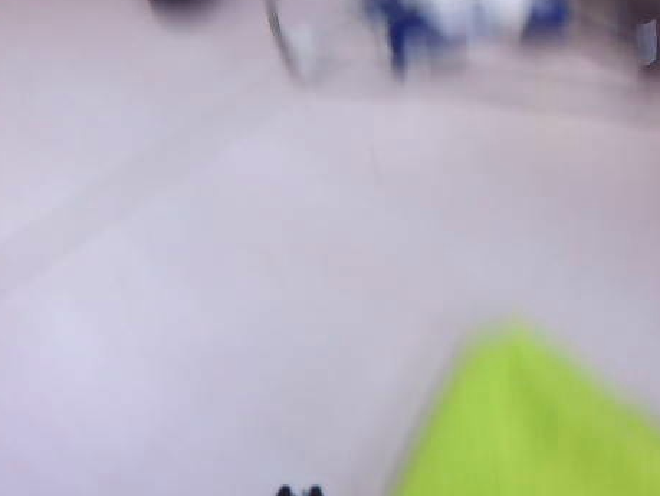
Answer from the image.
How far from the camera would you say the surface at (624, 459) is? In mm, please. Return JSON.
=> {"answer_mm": 252}
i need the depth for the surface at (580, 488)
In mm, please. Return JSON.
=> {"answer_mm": 246}
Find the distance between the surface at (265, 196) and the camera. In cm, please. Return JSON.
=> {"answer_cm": 39.0}
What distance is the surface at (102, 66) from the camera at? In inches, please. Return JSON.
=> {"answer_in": 18.6}
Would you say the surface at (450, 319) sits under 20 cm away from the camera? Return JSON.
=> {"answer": false}
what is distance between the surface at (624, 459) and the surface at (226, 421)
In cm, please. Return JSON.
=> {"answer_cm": 16.3}
